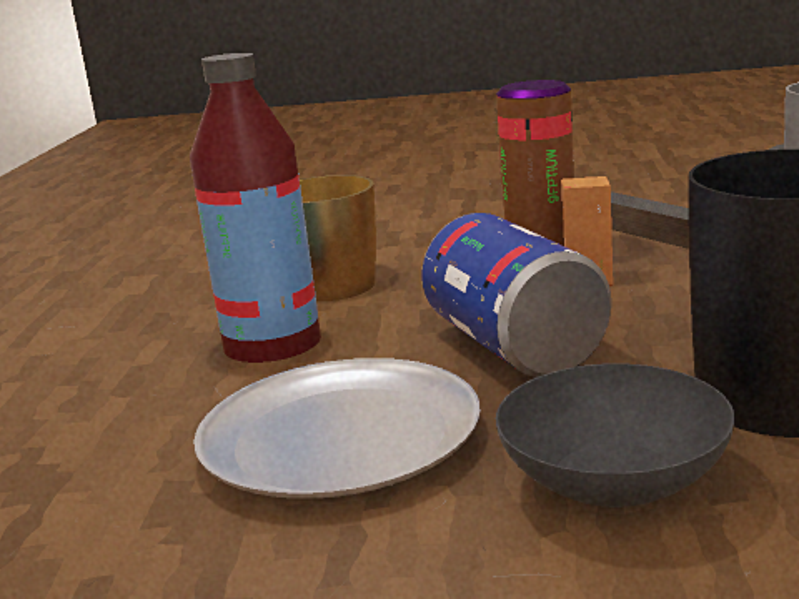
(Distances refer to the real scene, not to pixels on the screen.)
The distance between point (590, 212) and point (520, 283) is 6 in.
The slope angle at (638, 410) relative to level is 46 deg.
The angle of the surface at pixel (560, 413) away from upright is 42 deg.
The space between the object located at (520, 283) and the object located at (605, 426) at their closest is 2 in.
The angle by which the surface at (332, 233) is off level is 86 deg.
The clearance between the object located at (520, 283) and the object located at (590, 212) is 2 in.
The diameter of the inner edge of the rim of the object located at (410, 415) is 6 in.
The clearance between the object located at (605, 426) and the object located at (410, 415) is 1 in.
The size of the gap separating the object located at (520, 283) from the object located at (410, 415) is 1 in.
